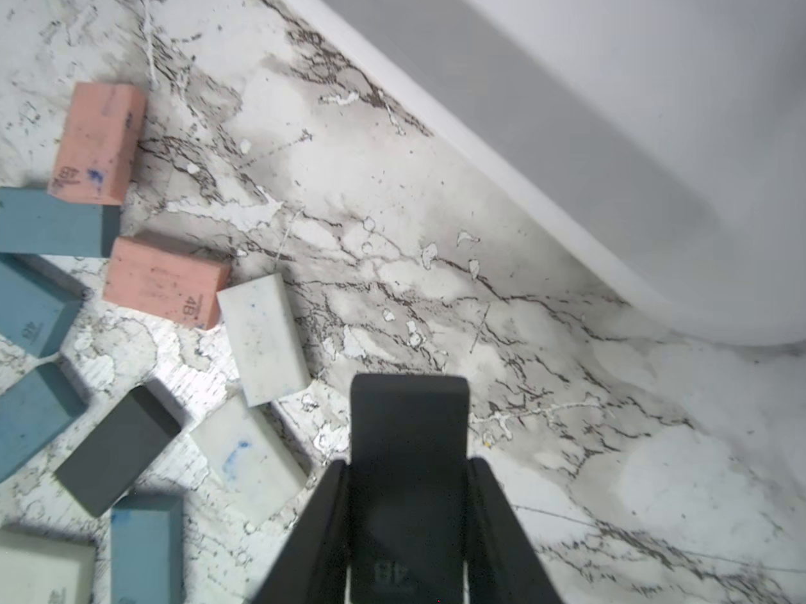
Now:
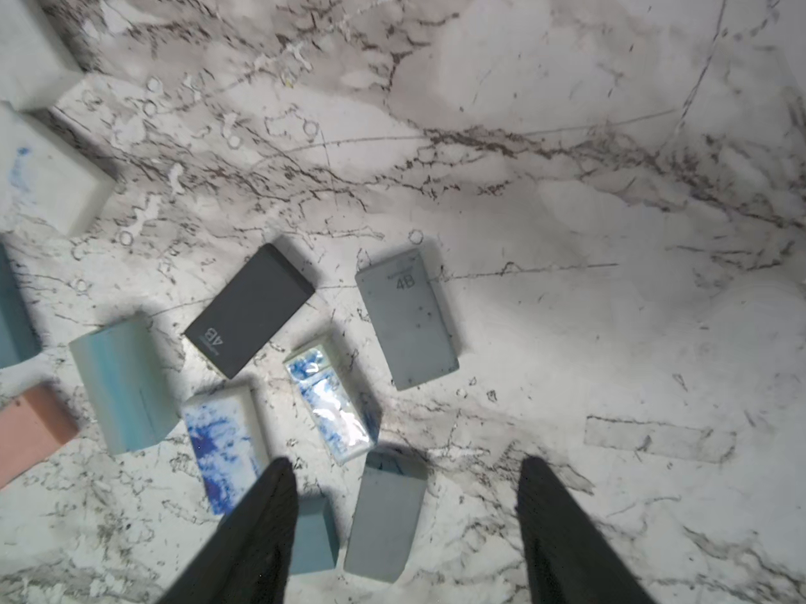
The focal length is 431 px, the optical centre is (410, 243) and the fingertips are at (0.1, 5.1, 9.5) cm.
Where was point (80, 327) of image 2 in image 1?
[227, 595]
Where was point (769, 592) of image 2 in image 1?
out of view
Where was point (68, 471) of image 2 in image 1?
out of view
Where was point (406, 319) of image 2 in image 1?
out of view
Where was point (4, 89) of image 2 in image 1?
[243, 384]
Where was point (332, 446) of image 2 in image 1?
out of view
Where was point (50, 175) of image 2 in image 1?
[260, 472]
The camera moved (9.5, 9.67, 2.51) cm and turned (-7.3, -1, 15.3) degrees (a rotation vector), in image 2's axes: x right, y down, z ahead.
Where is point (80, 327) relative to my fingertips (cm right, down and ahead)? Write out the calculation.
In image 1: (227, 595)
Lens distortion: small
Corrected for the turn = (227, 595) rotated by (7.3, 1, -15.3) degrees = (335, 541)
Shift in x = 335 - 80 = 255 px
Pixels from centre = 335 - 410 = -75 px
Depth = (focal length * move right - pixels from centre * move ahead) / shift = (431 * 9.5 - (-75) * 2.51) / 255 = (4094.5 - (-188.25)) / 255 = 4282.75 / 255 = 16.8 cm
Right of the camera ≈ -12.8 cm
Down from the camera ≈ 3.1 cm
From the fingertips = (right, down, depth) - fingertips = (-12.8, 3.1, 16.8) - (0.1, 5.1, 9.5) = (-12.9, -2.0, 7.3) cm
Between the fingers? no
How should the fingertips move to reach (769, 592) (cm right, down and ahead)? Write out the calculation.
In image 1: out of view, so can't triangulate
Depth by eye ≈ 17.8 cm
Right of the camera ≈ 14.9 cm
Down from the camera ≈ 13.5 cm
From the fingertips = (right, down, depth) - fingertips = (14.9, 13.5, 17.8) - (0.1, 5.1, 9.5) = (14.8, 8.4, 8.3) cm
Between the fingers? no
